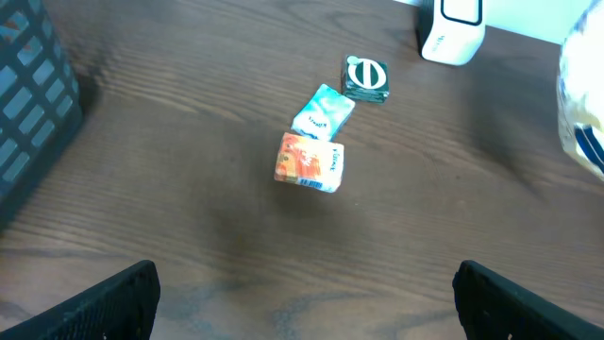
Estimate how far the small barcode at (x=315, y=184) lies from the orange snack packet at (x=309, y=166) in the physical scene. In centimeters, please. 2.2
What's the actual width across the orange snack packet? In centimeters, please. 7.5
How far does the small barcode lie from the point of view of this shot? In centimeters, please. 34.7
